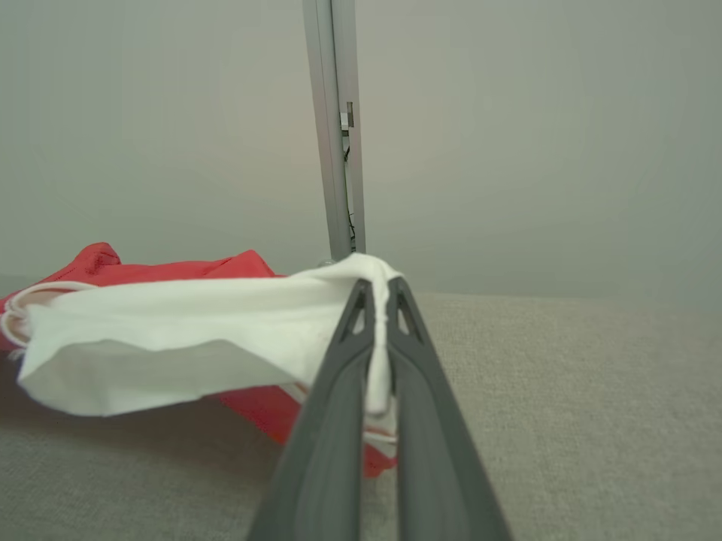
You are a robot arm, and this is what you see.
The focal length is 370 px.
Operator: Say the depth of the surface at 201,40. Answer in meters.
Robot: It's roughly 0.53 m from the lens.
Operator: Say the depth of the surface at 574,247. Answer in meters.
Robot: It's roughly 0.56 m from the lens.
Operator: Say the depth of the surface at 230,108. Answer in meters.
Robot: It's roughly 0.57 m from the lens.
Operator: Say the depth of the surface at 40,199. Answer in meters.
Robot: It's roughly 0.73 m from the lens.
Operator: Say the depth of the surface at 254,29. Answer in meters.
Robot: It's roughly 0.51 m from the lens.
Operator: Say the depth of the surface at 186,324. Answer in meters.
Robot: It's roughly 0.11 m from the lens.
